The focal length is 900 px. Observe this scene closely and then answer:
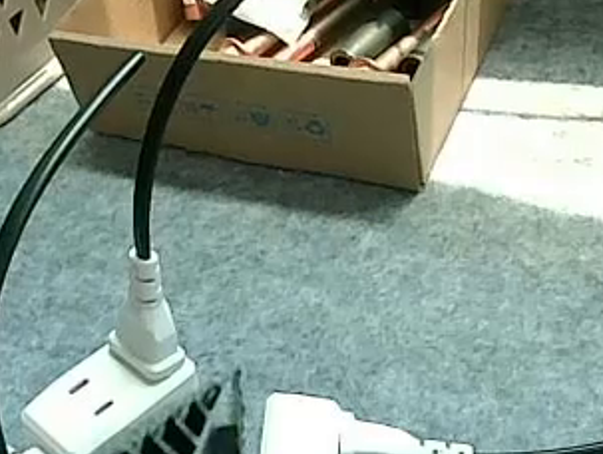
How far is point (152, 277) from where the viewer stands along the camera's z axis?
0.812ft

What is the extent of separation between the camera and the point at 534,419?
256 mm

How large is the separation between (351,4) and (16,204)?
23.2 cm

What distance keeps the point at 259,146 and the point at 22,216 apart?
16.3cm

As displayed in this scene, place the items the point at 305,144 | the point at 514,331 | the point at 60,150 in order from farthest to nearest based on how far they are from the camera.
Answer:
the point at 305,144 > the point at 514,331 > the point at 60,150

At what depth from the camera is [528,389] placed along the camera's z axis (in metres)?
0.263

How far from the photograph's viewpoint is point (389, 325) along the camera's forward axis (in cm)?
28.6

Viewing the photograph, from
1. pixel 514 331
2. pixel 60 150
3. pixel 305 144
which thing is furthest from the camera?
pixel 305 144

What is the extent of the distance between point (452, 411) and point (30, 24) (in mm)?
250

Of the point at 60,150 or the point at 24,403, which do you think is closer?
the point at 60,150

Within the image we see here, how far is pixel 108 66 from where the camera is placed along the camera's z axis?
13.33 inches

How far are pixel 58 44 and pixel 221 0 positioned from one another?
149 millimetres

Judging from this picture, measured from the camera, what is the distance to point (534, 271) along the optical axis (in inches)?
11.48

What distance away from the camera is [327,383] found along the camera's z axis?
275mm

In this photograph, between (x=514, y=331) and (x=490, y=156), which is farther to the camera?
(x=490, y=156)

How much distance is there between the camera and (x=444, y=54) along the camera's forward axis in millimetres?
317

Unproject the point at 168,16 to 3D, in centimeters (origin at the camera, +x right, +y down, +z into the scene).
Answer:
(-6.0, -9.4, 40.5)

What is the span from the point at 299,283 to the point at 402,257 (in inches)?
1.42

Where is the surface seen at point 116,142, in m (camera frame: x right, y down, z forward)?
(-0.077, -0.035, 0.374)

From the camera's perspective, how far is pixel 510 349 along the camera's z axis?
27.3cm

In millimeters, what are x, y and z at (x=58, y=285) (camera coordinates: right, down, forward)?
(-88, 21, 324)

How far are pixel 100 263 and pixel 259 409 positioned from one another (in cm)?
9.2
